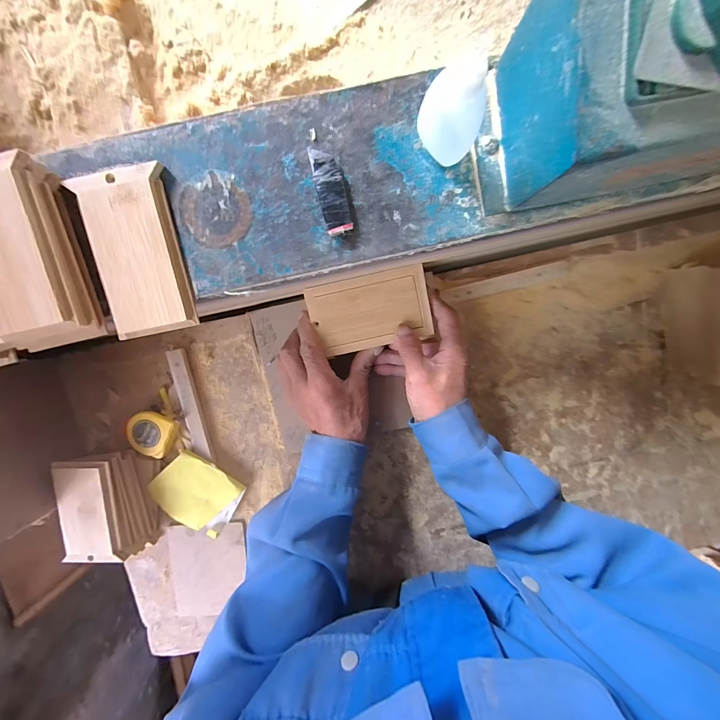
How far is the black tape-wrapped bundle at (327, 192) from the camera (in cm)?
25.8
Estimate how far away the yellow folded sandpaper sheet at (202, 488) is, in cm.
44.1
